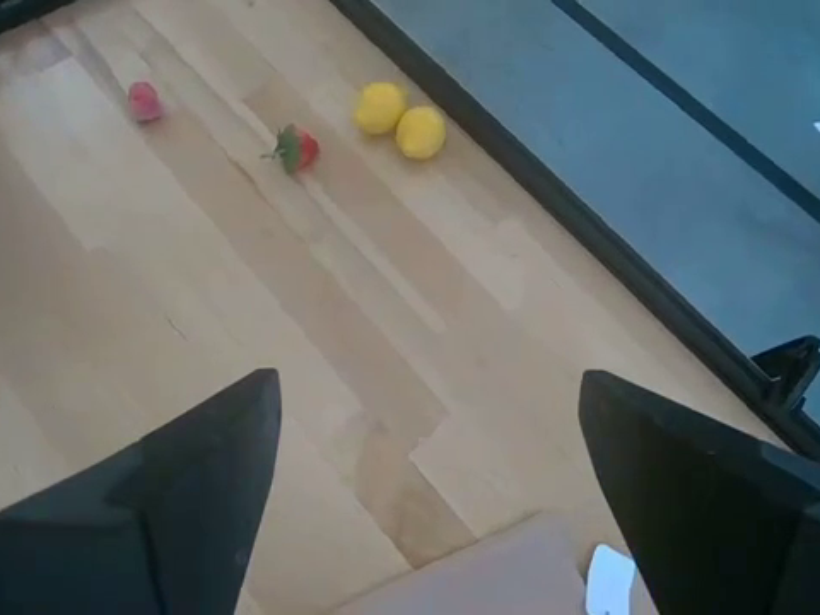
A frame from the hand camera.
Query: Break down the path from the hand to the small strawberry at 298,146 into its three gripper-frame parts. (in cm)
Result: left 9.2 cm, then up 1.8 cm, then forward 40.0 cm
